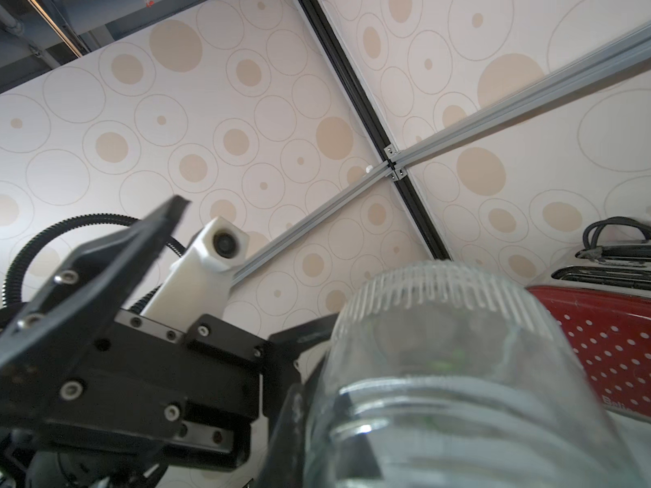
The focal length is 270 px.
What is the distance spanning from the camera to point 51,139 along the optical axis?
1.724 feet

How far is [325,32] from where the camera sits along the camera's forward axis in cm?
67.6

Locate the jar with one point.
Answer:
[451,338]

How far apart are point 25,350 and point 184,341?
0.070 meters

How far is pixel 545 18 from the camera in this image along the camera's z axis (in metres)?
0.357

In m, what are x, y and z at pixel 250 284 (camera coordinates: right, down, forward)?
(-0.182, 0.092, 0.658)

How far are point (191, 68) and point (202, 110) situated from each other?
0.085m

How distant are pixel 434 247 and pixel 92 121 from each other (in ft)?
2.841

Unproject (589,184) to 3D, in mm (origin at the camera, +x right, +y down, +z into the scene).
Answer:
(405, -86, 426)

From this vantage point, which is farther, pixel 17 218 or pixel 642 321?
pixel 17 218

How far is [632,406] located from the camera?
0.343m

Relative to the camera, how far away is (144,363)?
0.418ft

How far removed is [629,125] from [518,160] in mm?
145

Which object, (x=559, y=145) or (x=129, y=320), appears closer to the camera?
(x=129, y=320)

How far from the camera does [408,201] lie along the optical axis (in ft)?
2.539

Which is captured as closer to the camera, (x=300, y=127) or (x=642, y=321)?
(x=642, y=321)

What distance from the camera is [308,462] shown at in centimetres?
6.7

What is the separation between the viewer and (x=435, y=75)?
52.5 cm
